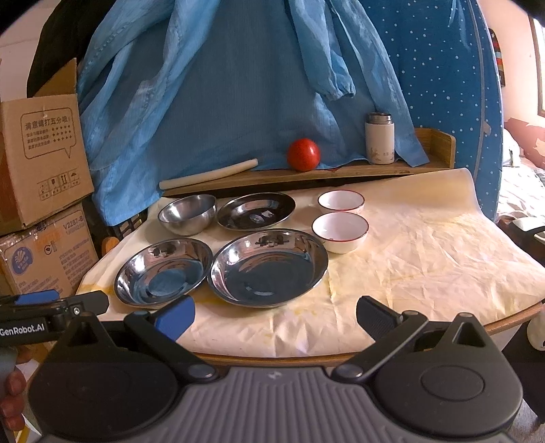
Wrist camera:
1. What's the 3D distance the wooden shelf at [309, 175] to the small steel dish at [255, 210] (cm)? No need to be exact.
13 cm or so.
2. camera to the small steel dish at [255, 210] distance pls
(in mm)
Close to 532 mm.
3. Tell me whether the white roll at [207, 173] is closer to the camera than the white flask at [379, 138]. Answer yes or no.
no
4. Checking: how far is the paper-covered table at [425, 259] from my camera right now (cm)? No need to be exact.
33 cm, roughly.
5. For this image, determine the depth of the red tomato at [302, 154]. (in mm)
The depth is 488 mm.
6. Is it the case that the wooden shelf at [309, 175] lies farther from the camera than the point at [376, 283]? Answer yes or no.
yes
